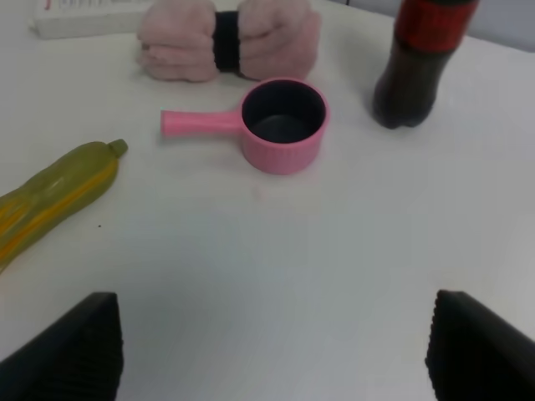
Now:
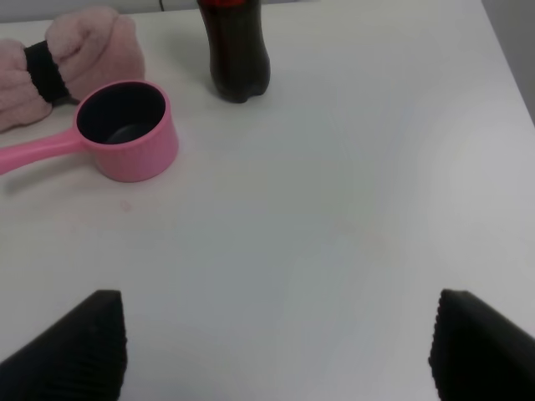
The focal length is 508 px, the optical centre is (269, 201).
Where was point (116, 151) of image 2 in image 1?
[268, 148]
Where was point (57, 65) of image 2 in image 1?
[239, 41]
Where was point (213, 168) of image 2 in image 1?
[344, 187]
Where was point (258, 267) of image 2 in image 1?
[355, 302]
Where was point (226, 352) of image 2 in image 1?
[303, 369]
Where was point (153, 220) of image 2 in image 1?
[276, 217]
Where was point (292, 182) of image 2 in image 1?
[413, 230]
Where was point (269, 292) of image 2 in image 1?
[358, 330]
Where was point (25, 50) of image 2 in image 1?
[216, 16]
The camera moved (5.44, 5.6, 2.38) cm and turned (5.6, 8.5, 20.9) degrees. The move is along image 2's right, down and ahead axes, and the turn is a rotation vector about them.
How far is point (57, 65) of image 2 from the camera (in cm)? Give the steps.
In image 1: (239, 41)
Lens distortion: small
Without the rotation = (239, 41) rotated by (-5.6, -8.5, -20.9) degrees = (118, 124)
Parallax in x = 118 - 57 = 61 px
Pixels from centre = 118 - 269 = -151 px
Depth = (focal length × move right - pixels from centre × move ahead) / parallax = (508 × 5.44 - (-151) × 2.38) / 61 = (2763.52 - (-359.38)) / 61 = 3122.9 / 61 = 51.2 cm
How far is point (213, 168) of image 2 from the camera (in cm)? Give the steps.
In image 1: (344, 187)
Lens distortion: small
Without the rotation = (344, 187) rotated by (-5.6, -8.5, -20.9) degrees = (269, 224)
Parallax in x = 269 - 213 = 56 px
Pixels from centre = 269 - 269 = 0 px
Depth = (focal length × move right - pixels from centre × move ahead) / parallax = (508 × 5.44 - 0 × 2.38) / 56 = (2763.52 - 0) / 56 = 2763.52 / 56 = 49.3 cm
